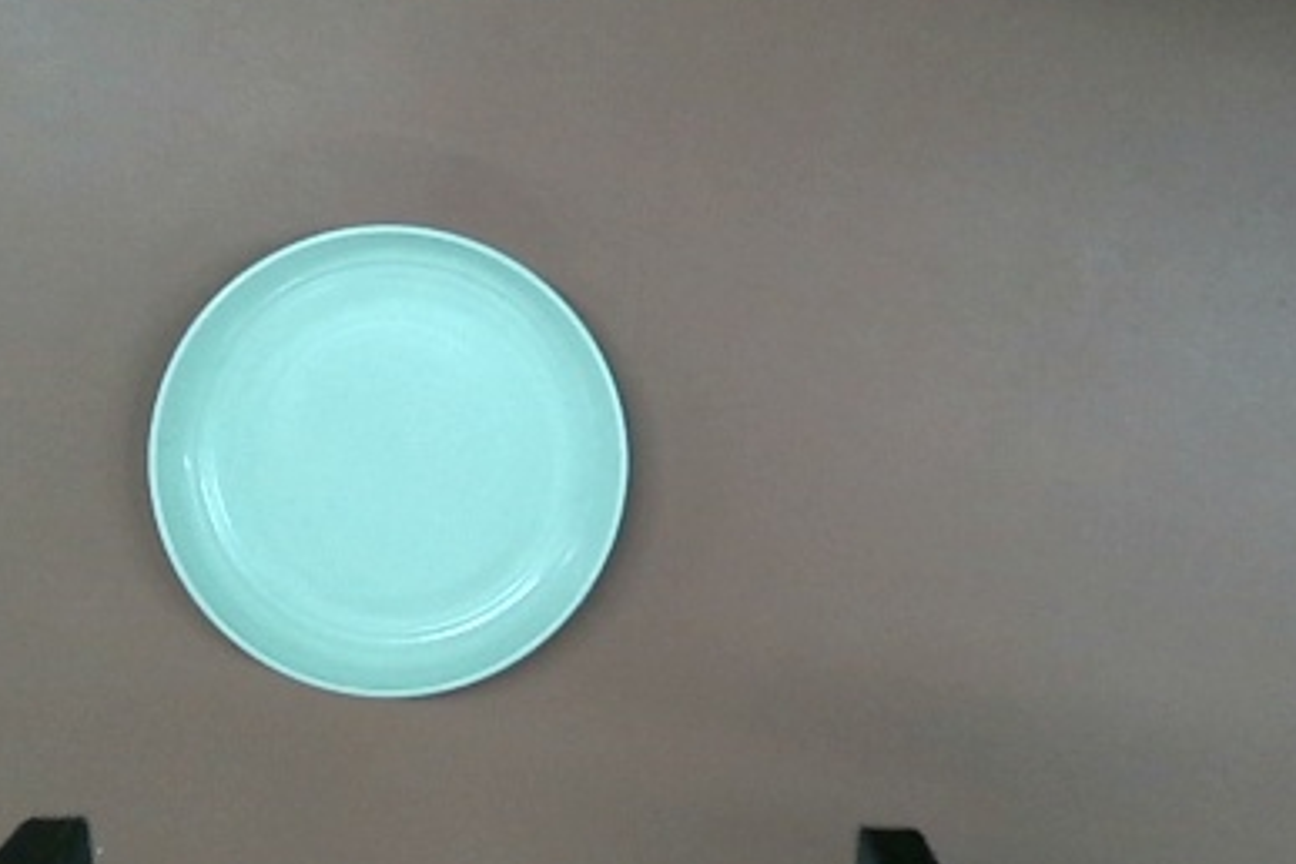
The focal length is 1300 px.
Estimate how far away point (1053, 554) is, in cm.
58.0
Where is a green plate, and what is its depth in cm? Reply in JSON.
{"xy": [390, 460], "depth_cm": 56.0}
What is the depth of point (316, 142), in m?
0.557
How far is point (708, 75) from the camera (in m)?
0.563
